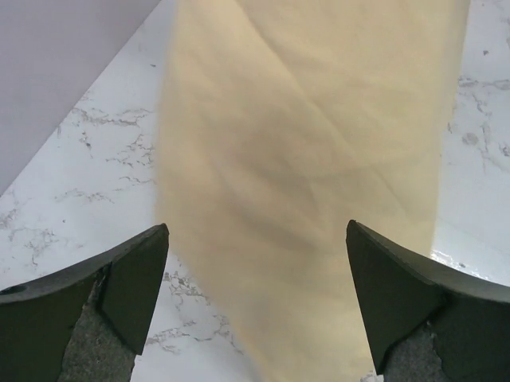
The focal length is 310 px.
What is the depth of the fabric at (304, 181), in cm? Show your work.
Real size ≈ 28.7 cm
Edges: (157, 159), (436, 201)
Size in pixels = √((436 − 157)² + (201 − 159)²) = 282 px
Distance from the camera = focal length × real size ÷ size in pixels = 310 × 28.7 ÷ 282 = 31.5 cm
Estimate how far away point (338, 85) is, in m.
0.310
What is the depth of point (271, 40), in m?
0.334
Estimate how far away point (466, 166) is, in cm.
28.0
